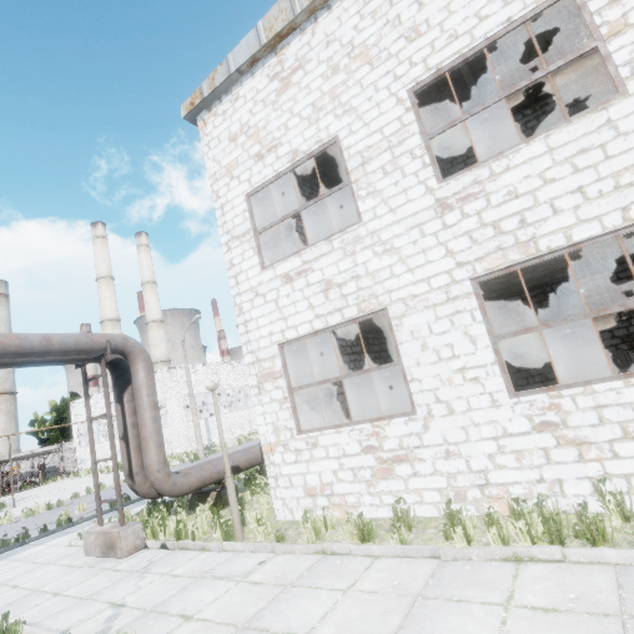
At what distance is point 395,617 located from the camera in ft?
15.0

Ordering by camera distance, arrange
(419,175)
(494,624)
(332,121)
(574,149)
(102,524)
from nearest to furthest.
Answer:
(494,624), (574,149), (419,175), (332,121), (102,524)

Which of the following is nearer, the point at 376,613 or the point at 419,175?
the point at 376,613

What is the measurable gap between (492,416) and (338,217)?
11659 mm

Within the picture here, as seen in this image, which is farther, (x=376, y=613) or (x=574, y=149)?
(x=574, y=149)

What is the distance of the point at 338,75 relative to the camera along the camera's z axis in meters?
8.75

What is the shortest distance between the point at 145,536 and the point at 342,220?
1312 cm

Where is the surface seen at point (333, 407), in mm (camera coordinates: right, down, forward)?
(477, 2716, 12174)

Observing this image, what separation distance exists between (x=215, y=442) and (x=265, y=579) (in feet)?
109

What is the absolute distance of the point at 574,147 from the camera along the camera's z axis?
6395 mm

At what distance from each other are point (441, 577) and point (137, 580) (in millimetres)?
5622

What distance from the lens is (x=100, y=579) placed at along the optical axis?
793cm

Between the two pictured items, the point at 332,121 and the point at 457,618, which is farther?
the point at 332,121

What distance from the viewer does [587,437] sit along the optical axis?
623cm

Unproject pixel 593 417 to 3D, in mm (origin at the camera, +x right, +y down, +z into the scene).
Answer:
(4100, 1486, 6195)

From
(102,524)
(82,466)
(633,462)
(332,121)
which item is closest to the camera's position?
(633,462)

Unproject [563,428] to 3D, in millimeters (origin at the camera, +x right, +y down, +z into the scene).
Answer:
(3781, 1711, 6391)

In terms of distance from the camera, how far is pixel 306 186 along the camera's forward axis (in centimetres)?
1516

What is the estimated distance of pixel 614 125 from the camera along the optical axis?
6.14 meters

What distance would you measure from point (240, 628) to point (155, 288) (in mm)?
60628

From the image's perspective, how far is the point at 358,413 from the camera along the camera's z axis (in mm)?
13290

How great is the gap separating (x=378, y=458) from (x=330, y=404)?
13.6ft

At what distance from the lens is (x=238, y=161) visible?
1033 centimetres
